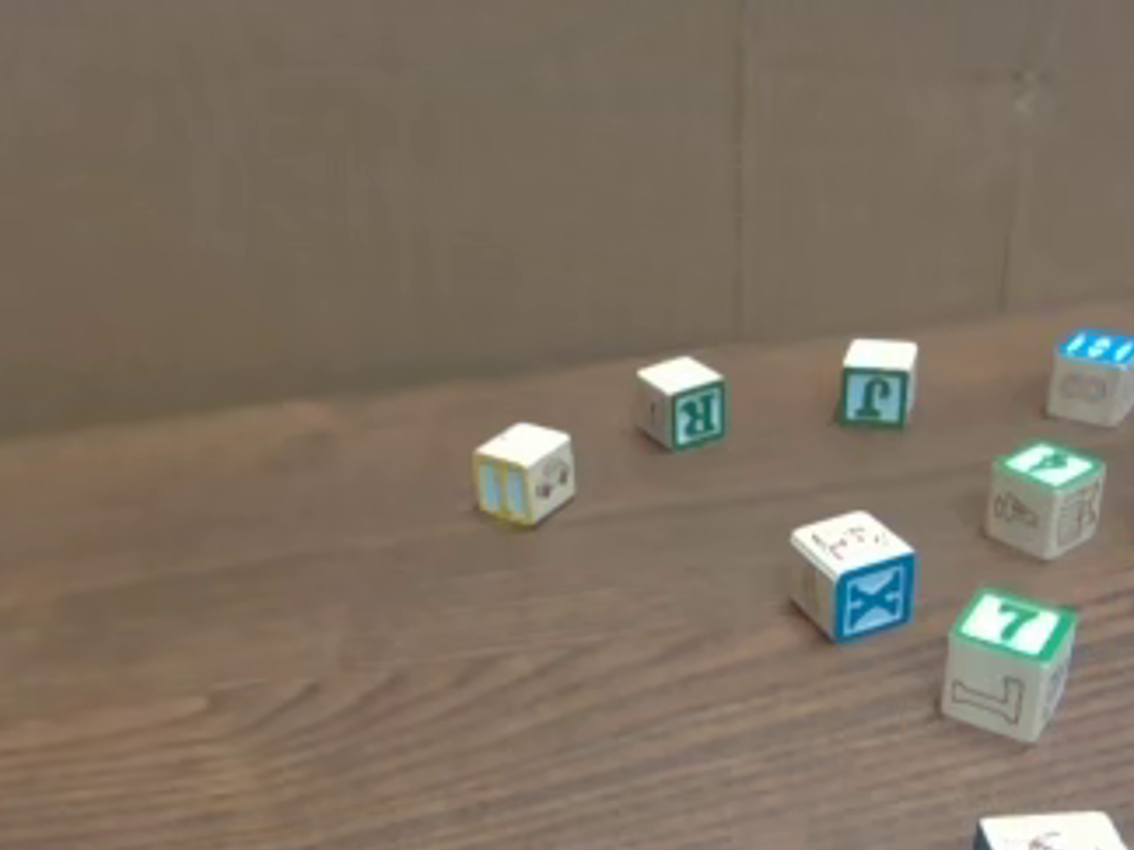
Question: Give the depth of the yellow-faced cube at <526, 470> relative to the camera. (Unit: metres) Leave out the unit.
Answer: 0.462

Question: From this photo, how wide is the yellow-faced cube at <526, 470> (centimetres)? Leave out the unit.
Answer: 3.9

